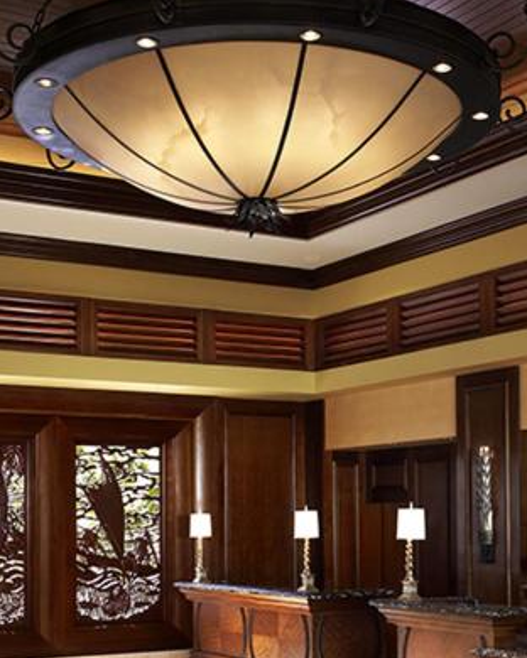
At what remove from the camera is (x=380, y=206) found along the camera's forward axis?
8849 mm

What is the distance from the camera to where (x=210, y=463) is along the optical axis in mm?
10907

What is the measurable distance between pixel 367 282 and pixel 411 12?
22.0ft

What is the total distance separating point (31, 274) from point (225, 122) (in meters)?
5.96

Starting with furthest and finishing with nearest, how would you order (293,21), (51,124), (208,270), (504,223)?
(208,270), (504,223), (51,124), (293,21)

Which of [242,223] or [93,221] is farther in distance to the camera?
[93,221]

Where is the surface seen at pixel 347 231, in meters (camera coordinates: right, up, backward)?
(0.61, 0.70, -9.59)

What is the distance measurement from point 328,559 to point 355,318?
2102 millimetres

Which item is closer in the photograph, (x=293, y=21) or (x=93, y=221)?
(x=293, y=21)

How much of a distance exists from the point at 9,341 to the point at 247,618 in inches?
104

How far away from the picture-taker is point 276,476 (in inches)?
440

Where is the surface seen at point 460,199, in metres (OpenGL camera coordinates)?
(1.28, 0.84, -8.60)

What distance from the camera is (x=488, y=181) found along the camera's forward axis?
811 cm

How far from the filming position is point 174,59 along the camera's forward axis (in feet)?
12.7

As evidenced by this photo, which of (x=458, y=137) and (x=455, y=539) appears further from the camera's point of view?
(x=455, y=539)

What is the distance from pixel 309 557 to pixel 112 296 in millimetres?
2858

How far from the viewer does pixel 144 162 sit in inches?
171

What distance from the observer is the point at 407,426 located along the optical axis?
10.1m

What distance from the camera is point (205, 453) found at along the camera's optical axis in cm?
1091

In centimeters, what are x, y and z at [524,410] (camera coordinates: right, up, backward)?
(174, -55, -874)

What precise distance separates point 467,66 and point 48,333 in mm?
6355

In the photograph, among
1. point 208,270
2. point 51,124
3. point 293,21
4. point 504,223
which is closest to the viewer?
point 293,21

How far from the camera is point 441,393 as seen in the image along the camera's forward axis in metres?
9.70
